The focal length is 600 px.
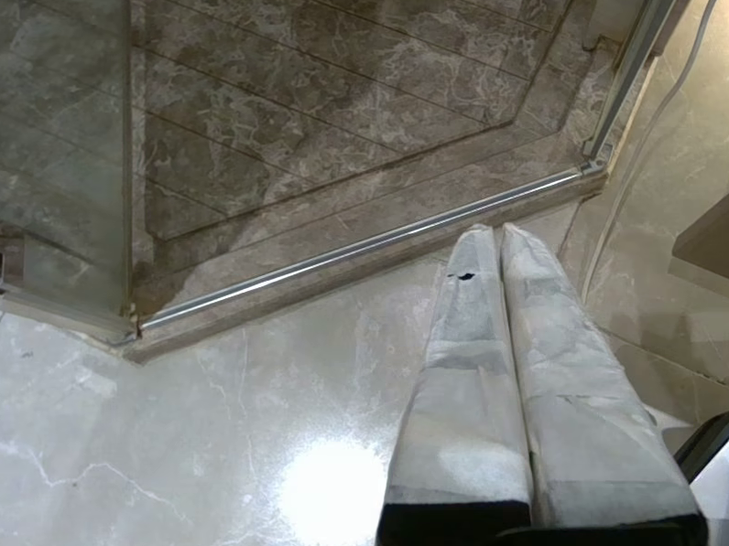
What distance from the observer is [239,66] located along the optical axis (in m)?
0.69

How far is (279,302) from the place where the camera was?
605 millimetres

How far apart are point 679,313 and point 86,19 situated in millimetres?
726

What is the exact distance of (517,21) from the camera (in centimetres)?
68.1

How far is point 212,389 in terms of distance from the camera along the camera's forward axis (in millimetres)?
596

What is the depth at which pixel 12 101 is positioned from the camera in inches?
27.05

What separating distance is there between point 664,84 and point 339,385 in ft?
1.66

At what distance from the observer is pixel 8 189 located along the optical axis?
2.167ft

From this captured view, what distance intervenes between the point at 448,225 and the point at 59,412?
1.352 ft

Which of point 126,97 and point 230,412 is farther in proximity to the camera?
point 126,97

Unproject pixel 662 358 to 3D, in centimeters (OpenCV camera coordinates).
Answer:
(29.8, 8.7, 57.2)

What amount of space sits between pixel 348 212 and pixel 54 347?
31.3 centimetres

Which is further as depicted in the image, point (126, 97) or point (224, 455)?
point (126, 97)

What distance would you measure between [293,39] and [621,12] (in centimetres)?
36.4

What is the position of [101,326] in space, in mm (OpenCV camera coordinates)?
(-227, 47, 546)

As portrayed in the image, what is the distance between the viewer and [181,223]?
63.7cm

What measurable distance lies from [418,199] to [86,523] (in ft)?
1.42

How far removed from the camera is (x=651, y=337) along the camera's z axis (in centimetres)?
58.0

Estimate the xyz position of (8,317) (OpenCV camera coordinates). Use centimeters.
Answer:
(-34.8, 4.4, 62.9)

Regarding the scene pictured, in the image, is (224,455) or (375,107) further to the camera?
(375,107)

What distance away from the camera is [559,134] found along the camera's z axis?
2.070ft
